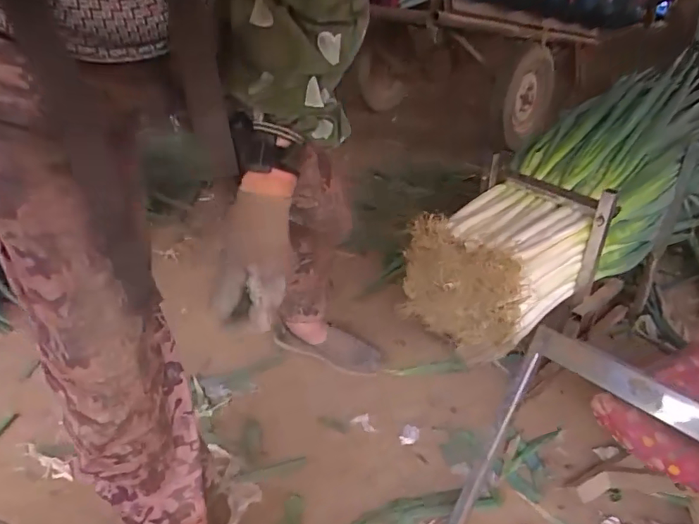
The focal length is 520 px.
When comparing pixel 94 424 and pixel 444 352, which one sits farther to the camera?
pixel 444 352

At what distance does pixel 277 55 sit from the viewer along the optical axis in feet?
1.469

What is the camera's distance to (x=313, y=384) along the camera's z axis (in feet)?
3.905

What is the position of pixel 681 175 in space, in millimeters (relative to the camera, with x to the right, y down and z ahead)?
(734, -192, 1095)

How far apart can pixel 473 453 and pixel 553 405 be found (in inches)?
9.81

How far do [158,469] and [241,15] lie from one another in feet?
1.847

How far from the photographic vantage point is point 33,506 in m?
0.874

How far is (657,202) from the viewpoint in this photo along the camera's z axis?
111.5 cm

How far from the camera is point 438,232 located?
947mm

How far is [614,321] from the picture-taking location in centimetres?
125.5

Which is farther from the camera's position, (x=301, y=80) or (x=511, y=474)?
(x=511, y=474)

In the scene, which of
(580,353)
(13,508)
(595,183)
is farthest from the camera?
(595,183)

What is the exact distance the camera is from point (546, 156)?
116.5 cm

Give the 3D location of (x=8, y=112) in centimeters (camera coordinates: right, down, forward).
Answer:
(-27.8, -12.2, 43.9)

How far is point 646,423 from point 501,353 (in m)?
0.286

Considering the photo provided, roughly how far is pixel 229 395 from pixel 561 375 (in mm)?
719

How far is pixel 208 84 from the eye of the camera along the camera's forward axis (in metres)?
0.476

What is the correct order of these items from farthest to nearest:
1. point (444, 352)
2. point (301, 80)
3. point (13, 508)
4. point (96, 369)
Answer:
1. point (444, 352)
2. point (13, 508)
3. point (96, 369)
4. point (301, 80)

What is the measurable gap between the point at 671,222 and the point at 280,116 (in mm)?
1046

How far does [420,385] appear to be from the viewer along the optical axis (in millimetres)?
1122

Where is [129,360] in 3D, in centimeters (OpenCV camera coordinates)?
(-22.1, 10.0, 53.5)

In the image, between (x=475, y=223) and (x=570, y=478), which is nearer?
(x=570, y=478)

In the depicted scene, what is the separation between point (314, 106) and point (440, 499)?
705 mm
